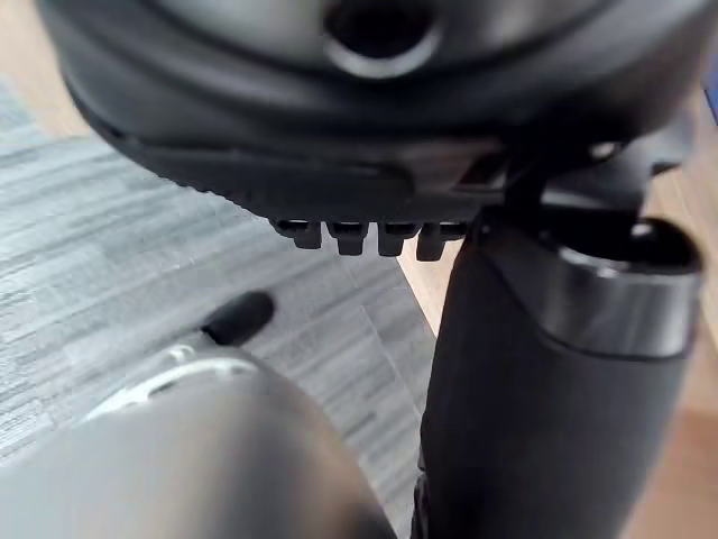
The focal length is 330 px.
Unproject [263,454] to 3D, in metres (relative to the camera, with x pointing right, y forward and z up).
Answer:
(-0.048, 0.145, -0.073)

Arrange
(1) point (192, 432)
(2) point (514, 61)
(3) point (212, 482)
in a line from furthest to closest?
(1) point (192, 432) → (3) point (212, 482) → (2) point (514, 61)

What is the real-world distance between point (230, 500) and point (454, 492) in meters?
0.076

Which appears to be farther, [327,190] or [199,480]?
[199,480]

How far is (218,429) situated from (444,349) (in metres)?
0.142

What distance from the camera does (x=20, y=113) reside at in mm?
439

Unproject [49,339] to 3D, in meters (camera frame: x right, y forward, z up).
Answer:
(-0.430, 0.441, -0.070)

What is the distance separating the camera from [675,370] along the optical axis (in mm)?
41

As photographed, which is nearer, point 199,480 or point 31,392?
point 199,480

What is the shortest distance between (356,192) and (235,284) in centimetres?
52.6

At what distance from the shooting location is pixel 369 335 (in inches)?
24.90

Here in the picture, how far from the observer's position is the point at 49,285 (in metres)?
0.444

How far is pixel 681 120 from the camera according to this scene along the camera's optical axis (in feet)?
0.200

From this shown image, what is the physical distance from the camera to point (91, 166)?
0.471 metres

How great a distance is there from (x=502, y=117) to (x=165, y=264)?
565 mm

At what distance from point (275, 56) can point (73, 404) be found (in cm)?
59.4

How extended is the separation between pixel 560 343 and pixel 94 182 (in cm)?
61.8

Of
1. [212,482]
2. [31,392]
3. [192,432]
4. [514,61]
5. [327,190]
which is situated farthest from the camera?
[31,392]

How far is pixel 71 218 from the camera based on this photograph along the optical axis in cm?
45.8

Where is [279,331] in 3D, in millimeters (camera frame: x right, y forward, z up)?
(-157, 562, -76)

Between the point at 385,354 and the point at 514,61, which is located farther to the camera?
the point at 385,354

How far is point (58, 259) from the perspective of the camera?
1.476 ft

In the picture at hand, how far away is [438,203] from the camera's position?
0.202 ft
